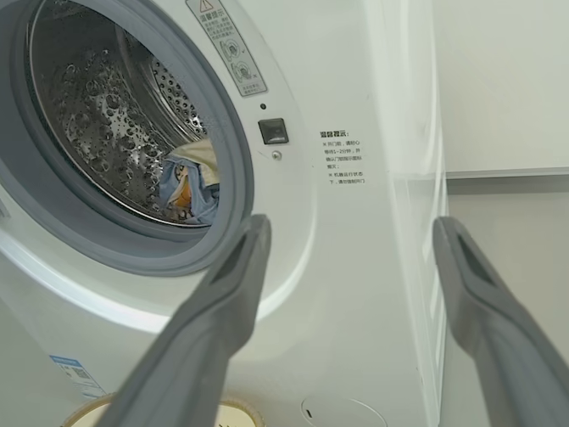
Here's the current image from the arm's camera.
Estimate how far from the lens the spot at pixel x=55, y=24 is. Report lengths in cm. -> 49.0cm.
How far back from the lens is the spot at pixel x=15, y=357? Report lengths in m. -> 0.853m.
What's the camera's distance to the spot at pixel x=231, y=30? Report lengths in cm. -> 28.2cm.
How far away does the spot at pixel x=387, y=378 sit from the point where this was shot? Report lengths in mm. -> 419mm.
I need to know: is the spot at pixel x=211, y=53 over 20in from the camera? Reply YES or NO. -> NO.
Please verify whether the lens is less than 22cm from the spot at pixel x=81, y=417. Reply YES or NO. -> NO.
